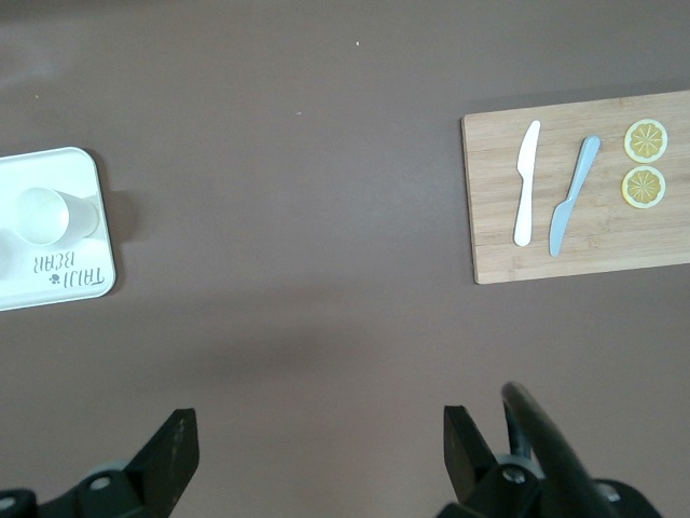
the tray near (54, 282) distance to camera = 618 mm
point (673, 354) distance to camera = 605 mm
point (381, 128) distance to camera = 593 mm
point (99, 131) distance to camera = 602 mm
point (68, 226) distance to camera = 542 mm
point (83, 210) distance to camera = 571 mm
